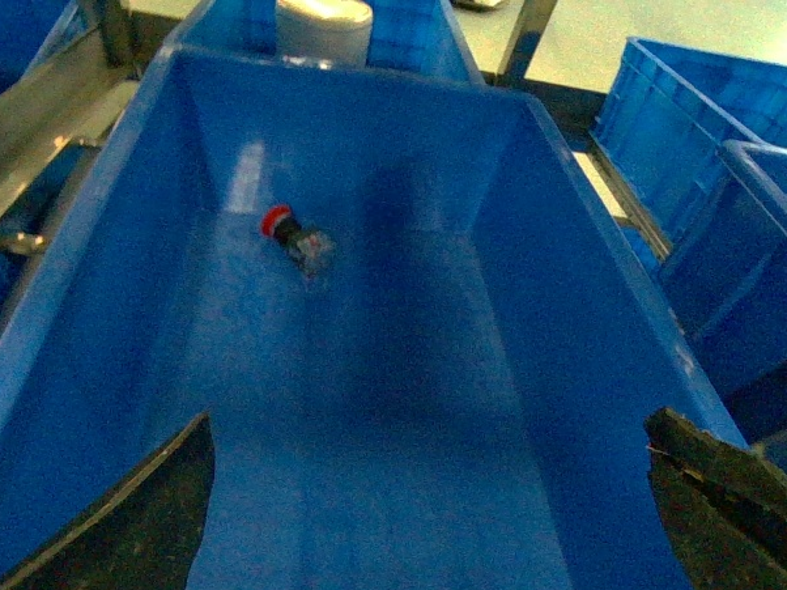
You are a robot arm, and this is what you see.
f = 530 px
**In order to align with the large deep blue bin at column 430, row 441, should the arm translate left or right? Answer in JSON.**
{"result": "right"}

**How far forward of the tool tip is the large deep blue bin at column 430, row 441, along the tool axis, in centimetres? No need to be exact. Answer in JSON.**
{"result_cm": 25}

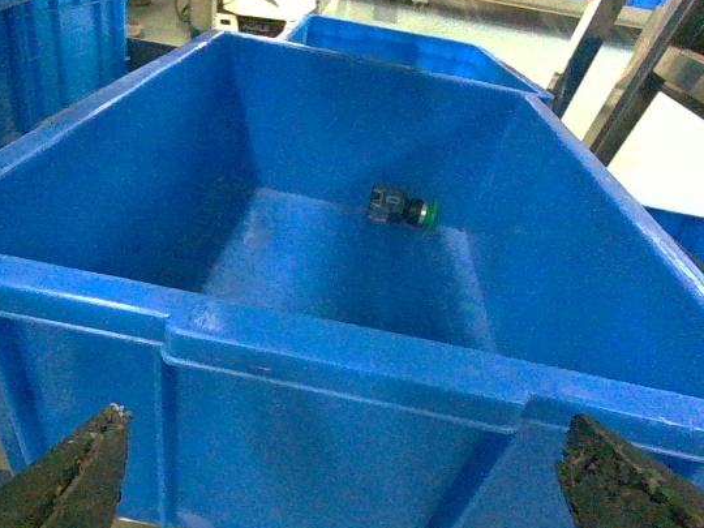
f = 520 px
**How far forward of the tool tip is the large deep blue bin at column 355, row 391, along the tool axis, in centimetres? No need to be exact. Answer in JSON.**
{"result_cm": 6}

